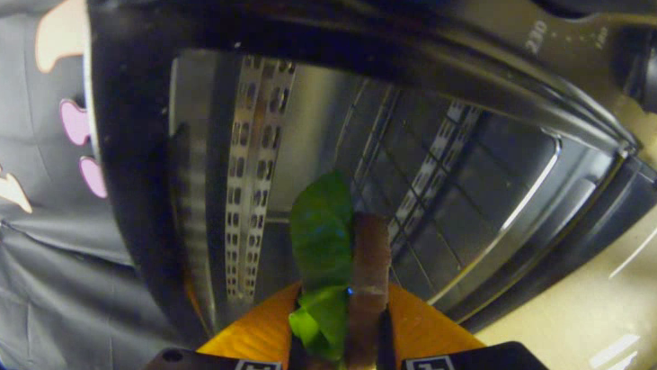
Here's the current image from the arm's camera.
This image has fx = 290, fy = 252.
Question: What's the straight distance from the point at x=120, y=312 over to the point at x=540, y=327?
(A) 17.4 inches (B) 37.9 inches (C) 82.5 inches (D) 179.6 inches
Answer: (B) 37.9 inches

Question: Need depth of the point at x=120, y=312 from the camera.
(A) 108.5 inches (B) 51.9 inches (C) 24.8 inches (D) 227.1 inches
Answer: (C) 24.8 inches

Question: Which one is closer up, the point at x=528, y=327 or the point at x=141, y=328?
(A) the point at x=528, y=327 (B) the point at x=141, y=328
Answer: (A) the point at x=528, y=327

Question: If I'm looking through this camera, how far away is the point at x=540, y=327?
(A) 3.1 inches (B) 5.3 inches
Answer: (B) 5.3 inches

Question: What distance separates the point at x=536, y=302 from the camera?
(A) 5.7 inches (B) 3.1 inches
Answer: (A) 5.7 inches

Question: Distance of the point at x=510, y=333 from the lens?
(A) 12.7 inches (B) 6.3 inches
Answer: (B) 6.3 inches

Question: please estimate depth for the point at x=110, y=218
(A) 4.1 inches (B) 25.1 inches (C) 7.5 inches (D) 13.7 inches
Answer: (B) 25.1 inches

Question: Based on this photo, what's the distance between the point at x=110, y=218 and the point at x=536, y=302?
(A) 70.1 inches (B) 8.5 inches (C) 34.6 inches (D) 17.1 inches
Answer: (C) 34.6 inches

